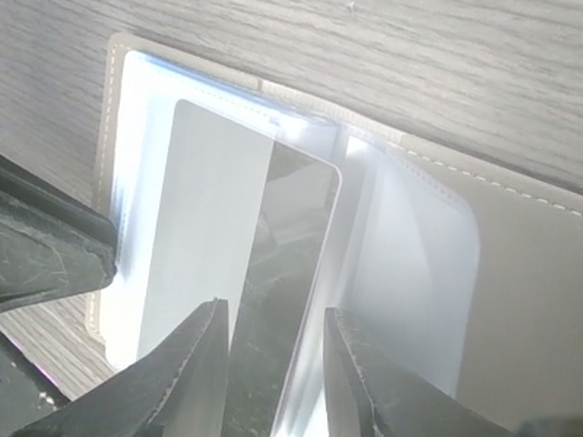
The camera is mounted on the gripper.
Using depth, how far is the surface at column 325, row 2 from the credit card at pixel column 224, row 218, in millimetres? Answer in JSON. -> {"result_mm": 56}
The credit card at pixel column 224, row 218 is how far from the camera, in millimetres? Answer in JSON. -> {"result_mm": 155}
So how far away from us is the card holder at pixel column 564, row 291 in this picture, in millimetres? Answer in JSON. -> {"result_mm": 121}
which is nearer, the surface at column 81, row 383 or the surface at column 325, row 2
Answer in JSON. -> {"result": "surface at column 325, row 2"}
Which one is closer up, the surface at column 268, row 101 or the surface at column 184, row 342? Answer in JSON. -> {"result": "surface at column 184, row 342"}
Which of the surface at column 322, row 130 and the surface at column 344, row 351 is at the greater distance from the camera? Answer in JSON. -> {"result": "surface at column 322, row 130"}
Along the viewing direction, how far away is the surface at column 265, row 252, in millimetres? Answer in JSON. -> {"result_mm": 149}
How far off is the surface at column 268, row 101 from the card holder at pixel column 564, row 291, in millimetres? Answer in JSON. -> {"result_mm": 80}
